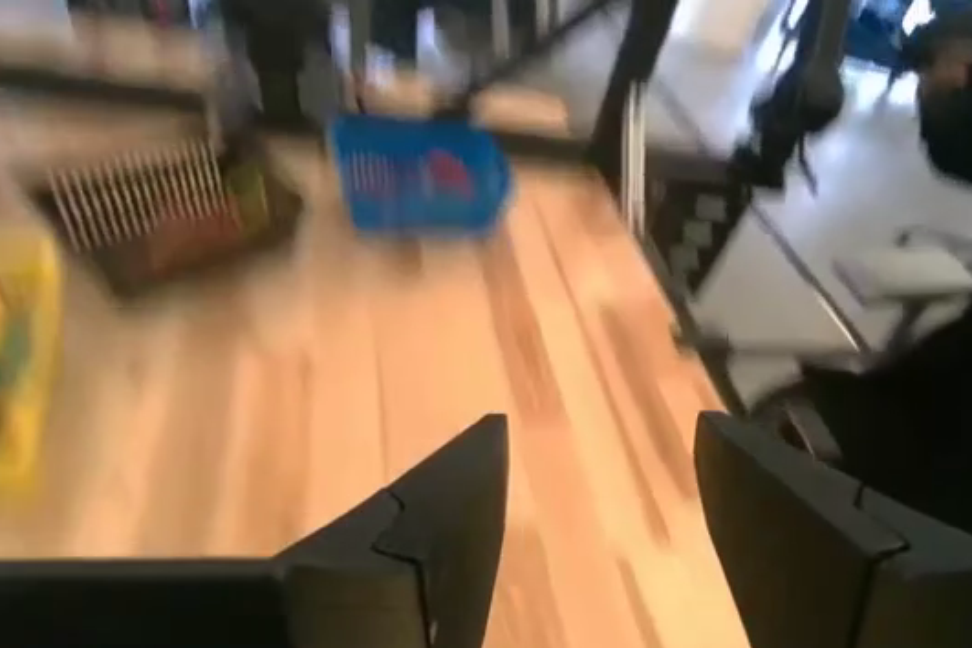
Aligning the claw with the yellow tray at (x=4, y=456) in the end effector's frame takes 269 mm to the left and 92 mm down.
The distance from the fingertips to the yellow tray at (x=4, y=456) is 318 mm.
